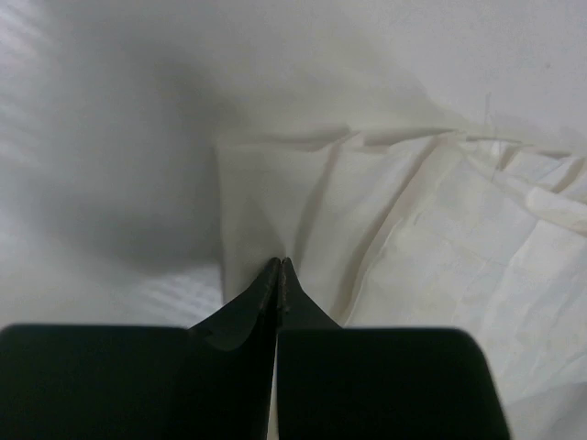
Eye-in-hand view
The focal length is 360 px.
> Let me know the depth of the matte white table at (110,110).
4.1 inches
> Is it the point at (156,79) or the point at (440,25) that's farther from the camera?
The point at (440,25)
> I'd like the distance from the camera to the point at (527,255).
8.8 inches
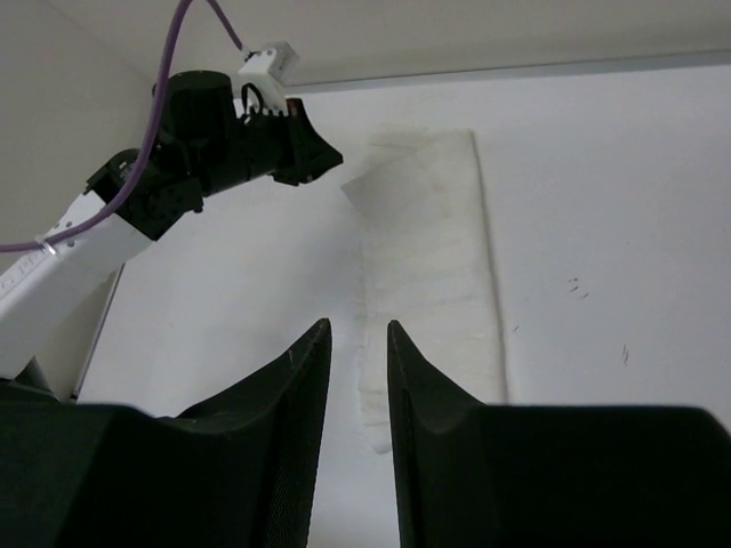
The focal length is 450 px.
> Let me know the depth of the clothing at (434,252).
24.0 inches
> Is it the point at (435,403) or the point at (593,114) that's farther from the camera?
The point at (593,114)
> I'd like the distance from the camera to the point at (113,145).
35.0 inches
